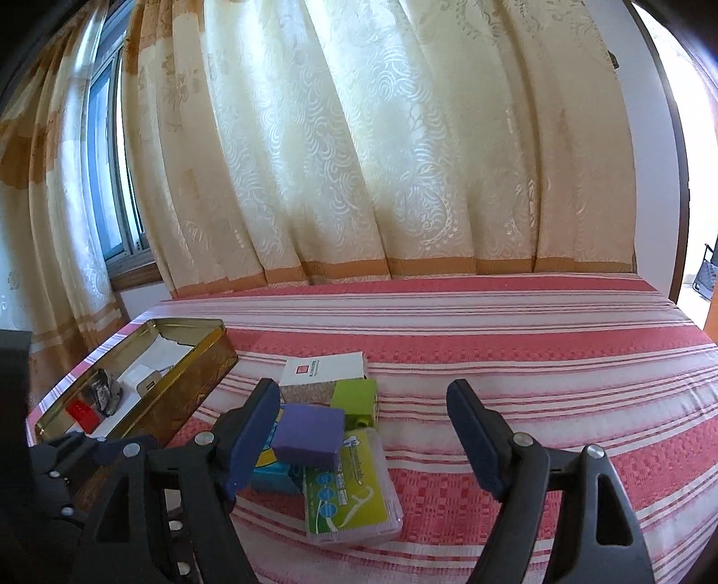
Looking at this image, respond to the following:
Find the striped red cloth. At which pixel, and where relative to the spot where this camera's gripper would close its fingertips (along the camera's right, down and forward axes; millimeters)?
(539, 360), offset (174, 13, 101)

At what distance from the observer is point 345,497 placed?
12.7 cm

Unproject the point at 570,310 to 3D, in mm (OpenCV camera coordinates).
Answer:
(281, 1, 295)

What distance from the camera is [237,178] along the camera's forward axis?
41.0 cm

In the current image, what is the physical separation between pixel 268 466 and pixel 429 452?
110 millimetres

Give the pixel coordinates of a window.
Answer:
[113,180]

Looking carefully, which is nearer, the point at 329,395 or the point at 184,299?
the point at 329,395

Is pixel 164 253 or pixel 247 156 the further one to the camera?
pixel 164 253

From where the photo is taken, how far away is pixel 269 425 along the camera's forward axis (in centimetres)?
9.4

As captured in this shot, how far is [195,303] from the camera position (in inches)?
21.40

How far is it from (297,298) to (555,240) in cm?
45.8

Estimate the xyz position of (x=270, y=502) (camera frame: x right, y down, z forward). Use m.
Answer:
(-0.062, 0.131, 0.147)

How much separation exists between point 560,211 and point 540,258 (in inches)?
3.64

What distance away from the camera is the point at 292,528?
128 mm

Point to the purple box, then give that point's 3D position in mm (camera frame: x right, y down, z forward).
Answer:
(309,433), at (-31, 72, 147)

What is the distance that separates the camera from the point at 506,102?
0.921 feet

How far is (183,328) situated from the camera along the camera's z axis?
342 mm

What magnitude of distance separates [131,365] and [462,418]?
0.45 metres

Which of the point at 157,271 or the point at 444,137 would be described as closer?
the point at 444,137

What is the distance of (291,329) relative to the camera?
1.213 feet
